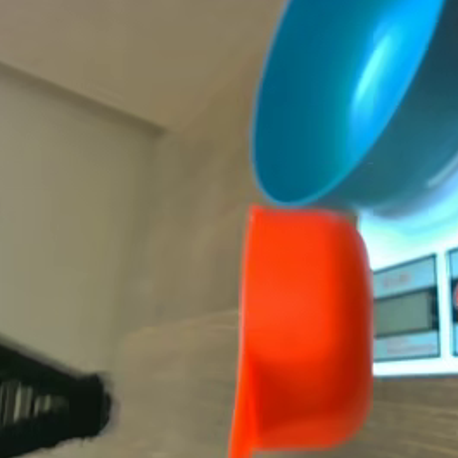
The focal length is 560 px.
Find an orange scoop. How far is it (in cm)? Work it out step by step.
Pixel: (306, 329)
Edges: (239, 358), (370, 368)
Size in pixels = sqrt((370 - 239)^2 + (368 - 358)^2) = 131 px
Actual size: about 2.4 cm
Distance from the camera = focal length * actual size / size in pixels = 560 * 2.4 / 131 = 10.3 cm
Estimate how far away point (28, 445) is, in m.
0.177
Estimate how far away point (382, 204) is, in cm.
28.3
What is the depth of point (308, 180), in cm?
33.3
